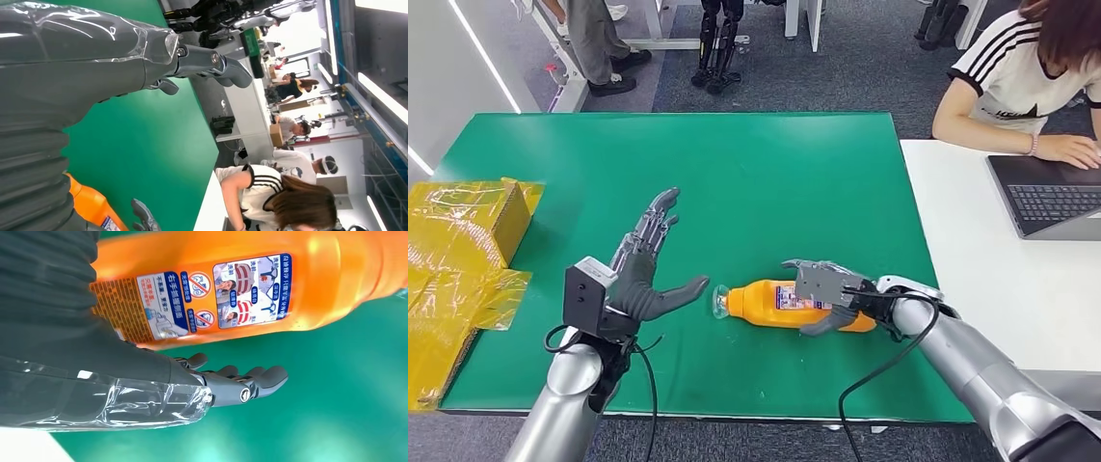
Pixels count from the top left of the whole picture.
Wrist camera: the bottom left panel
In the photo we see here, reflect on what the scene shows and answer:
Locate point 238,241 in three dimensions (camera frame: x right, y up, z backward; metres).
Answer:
(0.018, 0.055, -0.113)

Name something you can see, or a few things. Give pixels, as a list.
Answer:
- bottle (250, 288)

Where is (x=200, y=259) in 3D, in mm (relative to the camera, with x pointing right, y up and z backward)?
(-2, 46, -113)

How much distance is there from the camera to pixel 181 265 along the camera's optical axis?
0.114 m

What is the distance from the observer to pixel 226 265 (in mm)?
115

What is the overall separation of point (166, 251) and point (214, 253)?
25 mm

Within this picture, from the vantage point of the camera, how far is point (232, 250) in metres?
0.113

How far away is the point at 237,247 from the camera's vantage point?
0.372ft

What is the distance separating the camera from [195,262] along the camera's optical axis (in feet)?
0.374

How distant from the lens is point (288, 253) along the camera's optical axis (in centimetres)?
11.5

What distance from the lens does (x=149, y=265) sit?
4.52 inches

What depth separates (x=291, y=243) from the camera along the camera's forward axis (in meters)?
0.114
